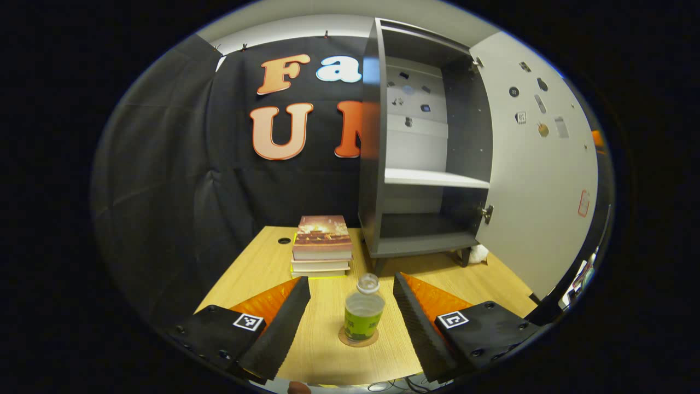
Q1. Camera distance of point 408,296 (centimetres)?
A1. Around 10.2 centimetres.

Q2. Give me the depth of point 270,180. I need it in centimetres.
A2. I'd estimate 83.0 centimetres.

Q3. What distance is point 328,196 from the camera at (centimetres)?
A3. I'd estimate 85.4 centimetres.

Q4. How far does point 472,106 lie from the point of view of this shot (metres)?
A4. That's 0.437 metres.

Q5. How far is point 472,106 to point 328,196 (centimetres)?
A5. Straight line: 78.8 centimetres.

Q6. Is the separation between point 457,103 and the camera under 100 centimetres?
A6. Yes

